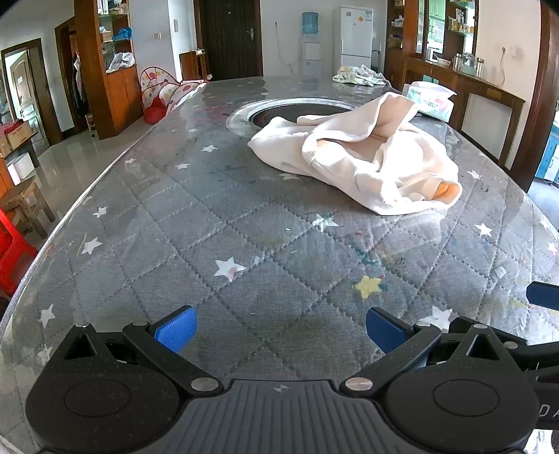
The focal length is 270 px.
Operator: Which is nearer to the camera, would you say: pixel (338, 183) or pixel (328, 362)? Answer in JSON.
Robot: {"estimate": "pixel (328, 362)"}
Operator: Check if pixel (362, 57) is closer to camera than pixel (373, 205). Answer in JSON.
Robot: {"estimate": false}
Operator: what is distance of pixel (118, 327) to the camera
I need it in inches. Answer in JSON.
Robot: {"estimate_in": 6.2}
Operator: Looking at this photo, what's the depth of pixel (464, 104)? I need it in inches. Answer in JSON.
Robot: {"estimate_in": 76.3}
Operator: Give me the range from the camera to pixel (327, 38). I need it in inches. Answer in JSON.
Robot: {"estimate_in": 130.1}
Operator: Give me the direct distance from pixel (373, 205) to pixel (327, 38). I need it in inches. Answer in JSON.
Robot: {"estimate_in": 169.8}
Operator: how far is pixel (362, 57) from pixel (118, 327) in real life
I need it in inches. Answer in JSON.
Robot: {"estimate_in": 165.9}
